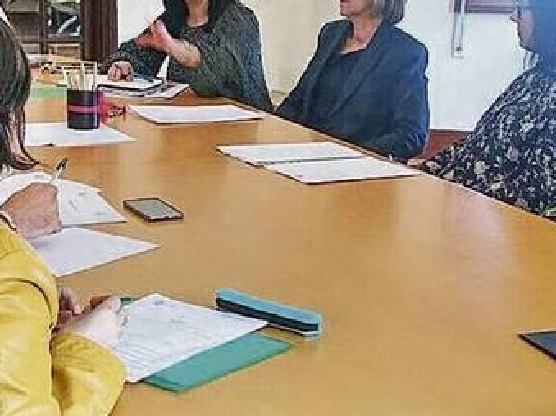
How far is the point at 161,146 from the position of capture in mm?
3076

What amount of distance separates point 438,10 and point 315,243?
182 inches

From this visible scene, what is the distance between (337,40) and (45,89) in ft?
3.06

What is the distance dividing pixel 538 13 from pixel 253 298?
1716 mm

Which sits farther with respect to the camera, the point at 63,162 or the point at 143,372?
the point at 63,162

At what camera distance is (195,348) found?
1.60 m

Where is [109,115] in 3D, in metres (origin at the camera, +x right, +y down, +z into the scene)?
(-0.47, -0.26, 3.52)

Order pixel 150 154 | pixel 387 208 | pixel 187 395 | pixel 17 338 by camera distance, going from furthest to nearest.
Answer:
pixel 150 154 → pixel 387 208 → pixel 187 395 → pixel 17 338

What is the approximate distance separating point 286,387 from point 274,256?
59cm

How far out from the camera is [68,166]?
283 cm

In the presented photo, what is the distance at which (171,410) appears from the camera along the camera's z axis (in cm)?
143

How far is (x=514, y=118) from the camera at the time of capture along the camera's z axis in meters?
3.22

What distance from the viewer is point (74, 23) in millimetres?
7046

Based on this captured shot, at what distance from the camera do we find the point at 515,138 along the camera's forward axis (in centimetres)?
320

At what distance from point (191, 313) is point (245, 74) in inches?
94.0

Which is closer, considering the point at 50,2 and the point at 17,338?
the point at 17,338

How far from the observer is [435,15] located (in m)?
6.60

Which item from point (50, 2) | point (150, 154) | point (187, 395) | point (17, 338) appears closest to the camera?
point (17, 338)

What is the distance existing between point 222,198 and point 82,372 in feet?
3.76

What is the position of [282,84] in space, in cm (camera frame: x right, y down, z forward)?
(3, -74, 753)

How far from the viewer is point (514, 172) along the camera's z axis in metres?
3.21

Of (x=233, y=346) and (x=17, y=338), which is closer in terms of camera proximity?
(x=17, y=338)

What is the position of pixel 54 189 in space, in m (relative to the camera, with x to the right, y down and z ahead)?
(-0.39, -0.03, 2.20)
